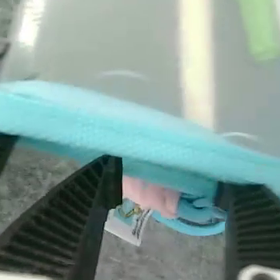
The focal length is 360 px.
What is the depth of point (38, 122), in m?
0.121
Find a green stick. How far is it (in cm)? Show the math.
Location: (256, 6)
Edges: (240, 11), (273, 2)
Apparent span = √((273 - 240)² + (11 - 2)²) = 34 px
Physical span ≈ 1.8 cm
Distance = focal length × physical span / apparent span = 360 × 1.8 / 34 = 19.1 cm
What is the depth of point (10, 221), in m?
0.208
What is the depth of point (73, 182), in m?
0.112
